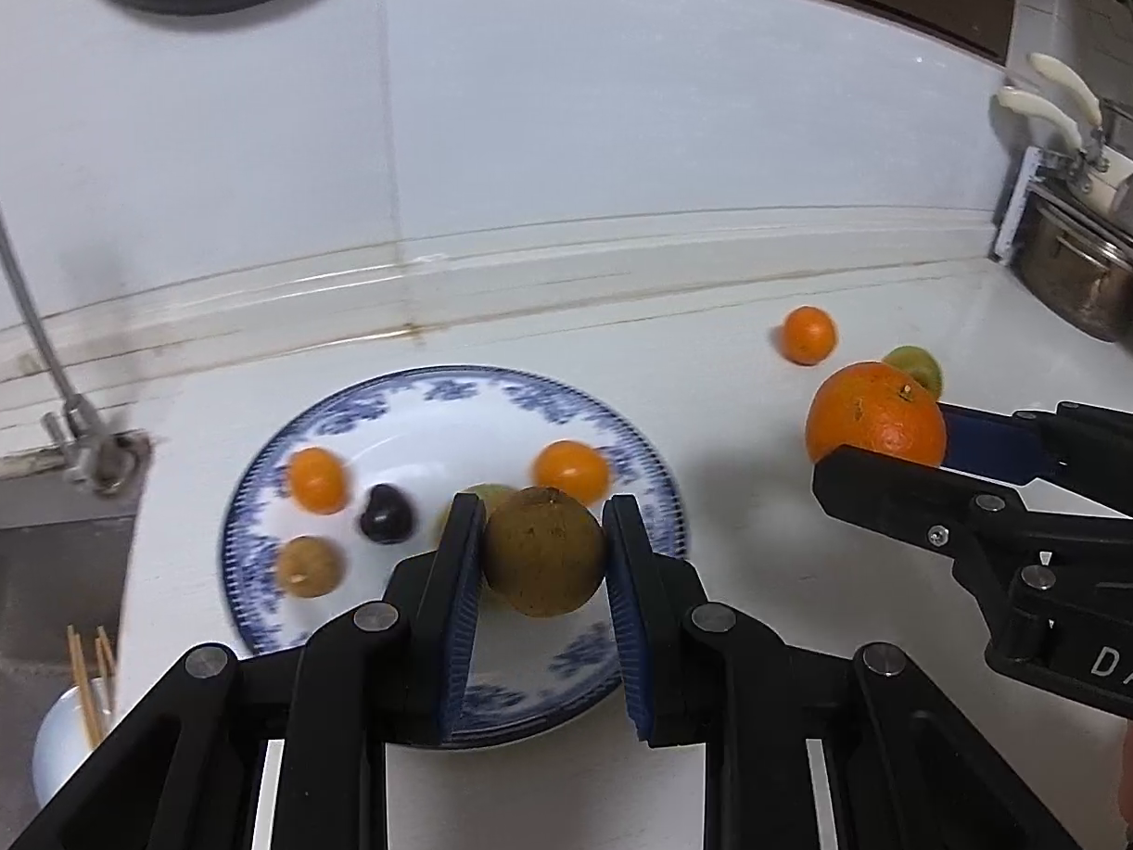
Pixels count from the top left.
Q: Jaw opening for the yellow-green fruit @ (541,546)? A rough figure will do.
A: Approx. 3 centimeters.
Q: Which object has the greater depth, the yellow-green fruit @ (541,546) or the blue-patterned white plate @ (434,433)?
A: The blue-patterned white plate.
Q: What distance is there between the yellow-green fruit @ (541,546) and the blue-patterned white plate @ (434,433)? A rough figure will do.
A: Approx. 21 centimeters.
